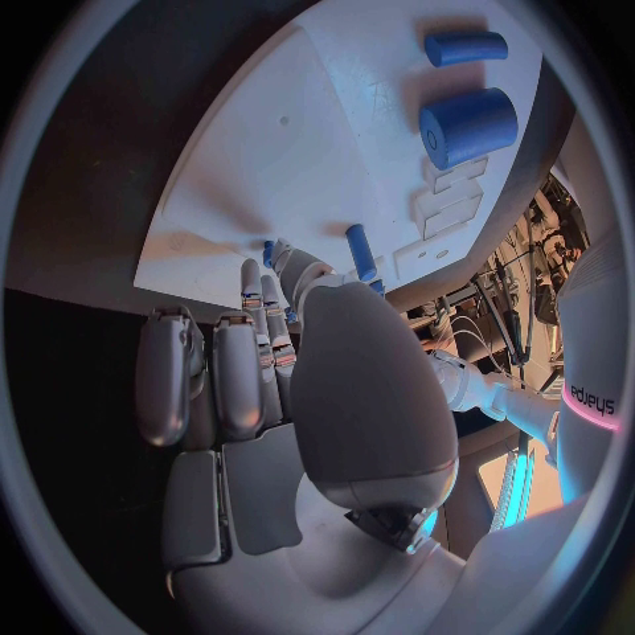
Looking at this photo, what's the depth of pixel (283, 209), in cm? Somewhere near 12.4 centimetres.
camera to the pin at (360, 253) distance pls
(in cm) 13.8 centimetres or so.
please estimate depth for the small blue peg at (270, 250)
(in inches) I'd say 5.2 inches.
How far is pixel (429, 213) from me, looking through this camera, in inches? 5.3 inches or so.
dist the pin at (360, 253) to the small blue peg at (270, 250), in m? Somewhere around 0.071 metres.
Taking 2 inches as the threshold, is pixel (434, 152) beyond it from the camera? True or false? True
